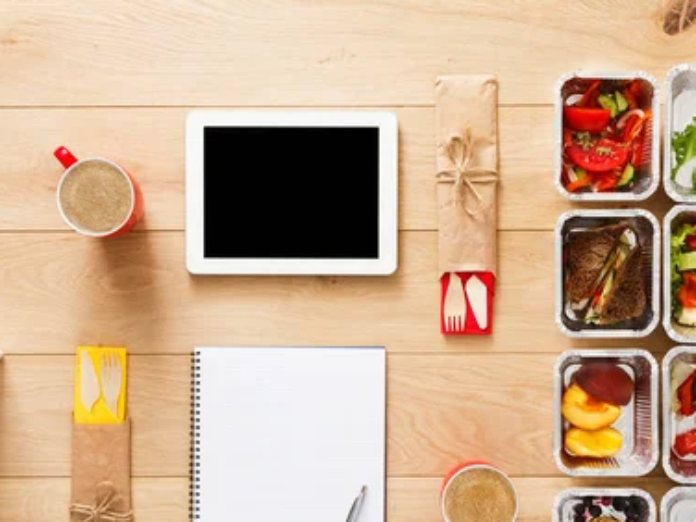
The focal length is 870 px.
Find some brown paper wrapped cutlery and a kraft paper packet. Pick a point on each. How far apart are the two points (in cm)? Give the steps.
Brown paper wrapped cutlery: pixel (100, 485), depth ≈ 100.6 cm
Kraft paper packet: pixel (467, 173), depth ≈ 98.7 cm
Gap in the image plane ≈ 55.2 cm
Depth gap = 100.6 - 98.7 = 1.9 cm
Straight-line distance = √(gap in the image plane² + depth gap²) = √(55.2² + 1.9²) = 55.2 cm
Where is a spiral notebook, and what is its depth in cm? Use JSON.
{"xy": [287, 474], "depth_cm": 101.1}
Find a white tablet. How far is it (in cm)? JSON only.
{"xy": [291, 193], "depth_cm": 97.8}
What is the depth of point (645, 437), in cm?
98.0
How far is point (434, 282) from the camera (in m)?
1.006
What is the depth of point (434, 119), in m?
1.002
